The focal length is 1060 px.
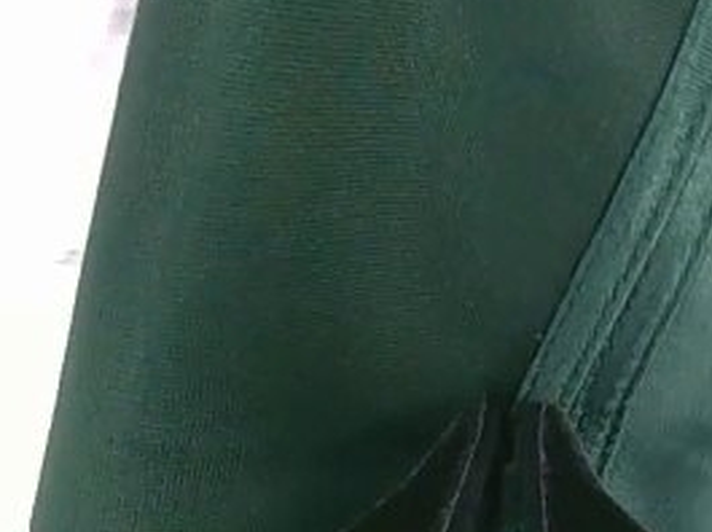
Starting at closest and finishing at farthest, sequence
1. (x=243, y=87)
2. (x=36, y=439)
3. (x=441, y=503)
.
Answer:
(x=441, y=503) < (x=243, y=87) < (x=36, y=439)

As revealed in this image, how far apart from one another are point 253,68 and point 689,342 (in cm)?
6.9

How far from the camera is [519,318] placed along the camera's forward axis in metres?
0.142

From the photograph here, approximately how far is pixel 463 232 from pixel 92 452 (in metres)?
0.055

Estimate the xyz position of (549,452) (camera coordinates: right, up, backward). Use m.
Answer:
(0.022, -0.021, -0.118)

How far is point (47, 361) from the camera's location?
5.95 inches

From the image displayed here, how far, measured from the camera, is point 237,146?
0.428ft

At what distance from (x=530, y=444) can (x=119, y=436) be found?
0.174 ft

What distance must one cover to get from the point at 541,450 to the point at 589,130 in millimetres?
43

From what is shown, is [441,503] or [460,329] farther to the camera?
[460,329]

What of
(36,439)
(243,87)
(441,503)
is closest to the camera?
(441,503)

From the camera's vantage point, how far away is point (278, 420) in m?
0.141

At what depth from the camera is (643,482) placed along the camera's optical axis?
149 mm

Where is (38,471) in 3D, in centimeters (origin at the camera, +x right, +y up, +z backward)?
(-4.3, -2.9, -15.6)

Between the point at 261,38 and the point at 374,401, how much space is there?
49 mm

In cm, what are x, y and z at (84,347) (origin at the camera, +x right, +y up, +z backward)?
(-3.3, -1.0, -14.1)

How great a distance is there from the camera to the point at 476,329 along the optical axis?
142 mm

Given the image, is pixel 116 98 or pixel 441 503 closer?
pixel 441 503

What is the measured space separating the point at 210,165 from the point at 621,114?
5.2 cm

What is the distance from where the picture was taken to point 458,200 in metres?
0.136

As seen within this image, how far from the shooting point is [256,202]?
0.132 meters

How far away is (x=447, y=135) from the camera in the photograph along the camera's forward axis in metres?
0.133

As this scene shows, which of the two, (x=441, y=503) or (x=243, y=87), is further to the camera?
(x=243, y=87)
